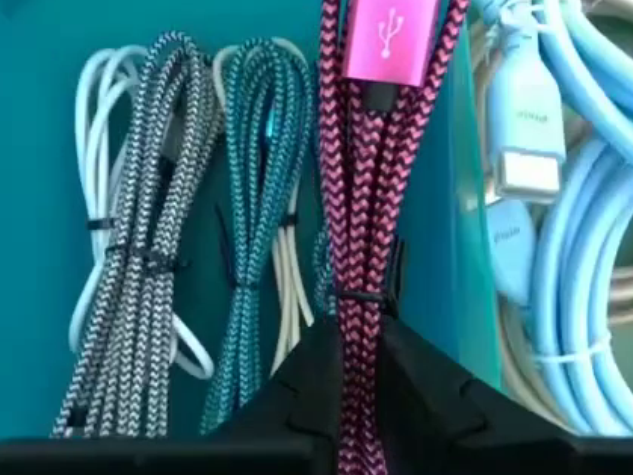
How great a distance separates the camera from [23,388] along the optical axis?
7.06 inches

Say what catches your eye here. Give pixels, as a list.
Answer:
- bundled pink-and-black braided USB cable (366,203)

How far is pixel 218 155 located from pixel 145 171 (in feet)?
0.09

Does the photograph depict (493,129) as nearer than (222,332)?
Yes

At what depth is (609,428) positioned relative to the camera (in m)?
0.15

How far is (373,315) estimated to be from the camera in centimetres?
9.5

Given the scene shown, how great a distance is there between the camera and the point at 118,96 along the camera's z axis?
0.17 metres

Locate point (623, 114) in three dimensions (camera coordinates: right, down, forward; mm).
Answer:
(85, -34, 138)

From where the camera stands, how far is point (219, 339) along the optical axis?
0.17 m

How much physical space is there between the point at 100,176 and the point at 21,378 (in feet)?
0.28

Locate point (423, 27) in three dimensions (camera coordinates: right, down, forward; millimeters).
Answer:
(20, -38, 91)

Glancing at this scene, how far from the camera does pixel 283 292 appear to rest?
17.5cm

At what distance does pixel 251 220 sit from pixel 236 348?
45 mm

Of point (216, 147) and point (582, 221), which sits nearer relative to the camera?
point (582, 221)

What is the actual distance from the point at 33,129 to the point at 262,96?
0.294 ft

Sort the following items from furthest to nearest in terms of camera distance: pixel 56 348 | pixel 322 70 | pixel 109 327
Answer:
pixel 56 348
pixel 109 327
pixel 322 70

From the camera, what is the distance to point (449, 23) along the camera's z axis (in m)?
0.10

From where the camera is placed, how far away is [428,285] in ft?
0.51
